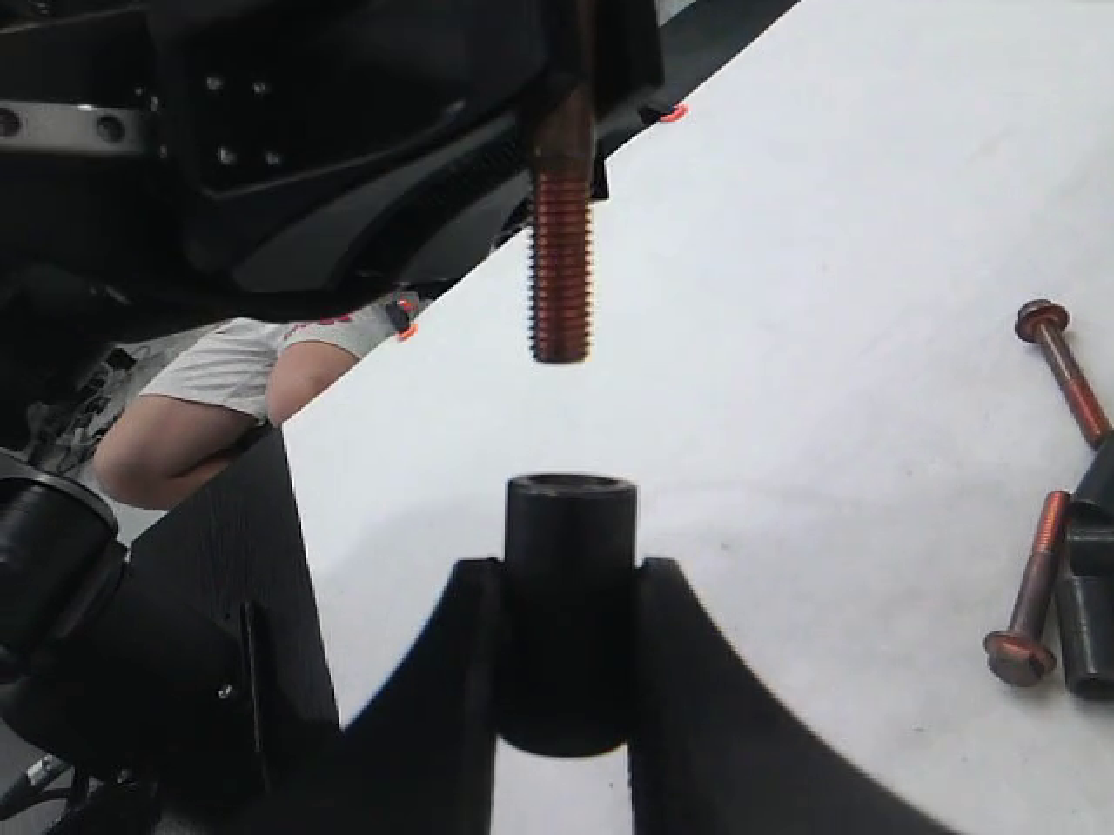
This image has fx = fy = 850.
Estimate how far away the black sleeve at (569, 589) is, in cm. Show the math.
True span ≈ 3.4 cm
Edges: (560, 757), (576, 476)
Apparent span = √((576 − 560)² + (757 − 476)²) = 281 px
Distance from the camera = focal length × true span ÷ apparent span = 850 × 3.4 ÷ 281 = 10.3 cm
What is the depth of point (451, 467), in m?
0.543
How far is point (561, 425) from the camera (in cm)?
51.0
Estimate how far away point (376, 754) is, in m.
0.070
